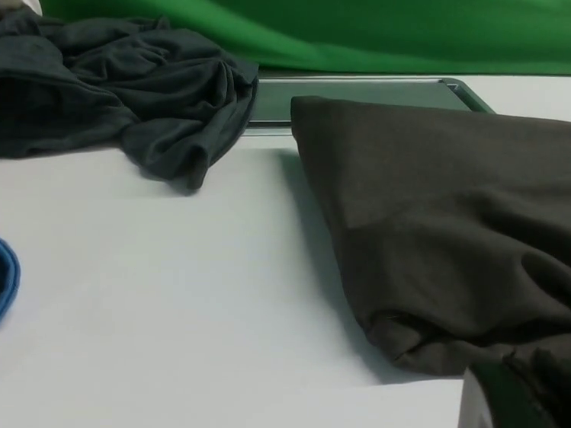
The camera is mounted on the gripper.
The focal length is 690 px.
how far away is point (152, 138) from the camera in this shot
19.4 inches.
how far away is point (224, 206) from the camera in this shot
17.6 inches.
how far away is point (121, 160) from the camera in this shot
19.1 inches.
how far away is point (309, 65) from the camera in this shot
25.7 inches.
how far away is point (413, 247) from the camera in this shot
13.6 inches.
